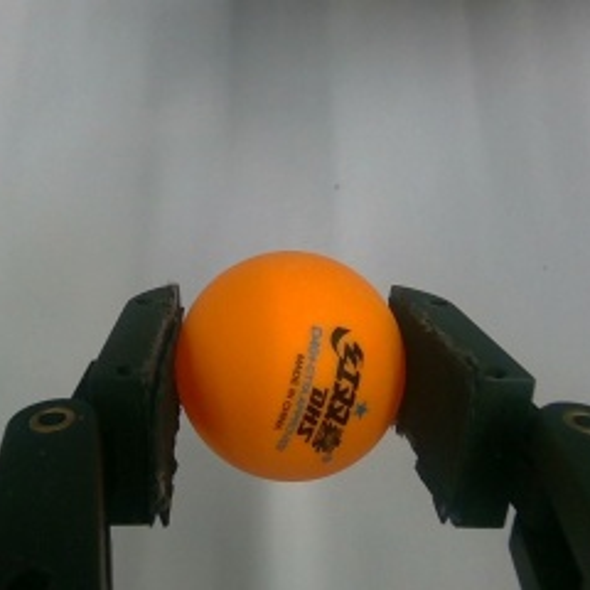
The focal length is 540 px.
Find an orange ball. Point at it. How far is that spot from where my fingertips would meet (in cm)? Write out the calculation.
Where the fingertips would meet: at (284, 330), depth: about 11.4 cm
Orange ball: at (291, 355), depth: about 6.9 cm
Ahead = object depth - fingertip depth = 6.9 - 11.4 = -4.5 cm
Right of the fingertips: about -0.3 cm
Down from the fingertips: about 0.0 cm
Distance = sqrt(ahead^2 + right^2 + down^2) = sqrt((-4.5)^2 + (-0.3)^2 + 0.0^2) = 4.5 cm
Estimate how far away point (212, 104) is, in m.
0.215
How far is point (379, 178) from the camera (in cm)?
20.0
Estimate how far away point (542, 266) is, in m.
0.185
